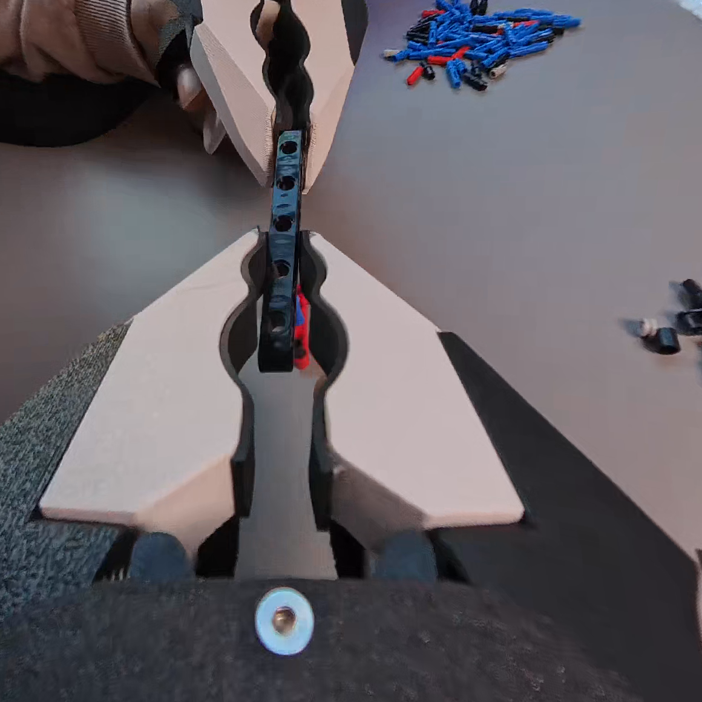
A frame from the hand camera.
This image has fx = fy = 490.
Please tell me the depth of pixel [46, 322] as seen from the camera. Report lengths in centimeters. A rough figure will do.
I'd estimate 22 centimeters.
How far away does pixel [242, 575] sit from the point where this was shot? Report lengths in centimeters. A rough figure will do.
Around 17 centimeters.
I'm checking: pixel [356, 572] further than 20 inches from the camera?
no
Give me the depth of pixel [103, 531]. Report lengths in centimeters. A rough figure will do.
Roughly 6 centimeters from the viewpoint.
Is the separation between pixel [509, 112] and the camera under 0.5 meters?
yes
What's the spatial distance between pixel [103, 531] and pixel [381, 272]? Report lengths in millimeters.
Around 183 millimeters.
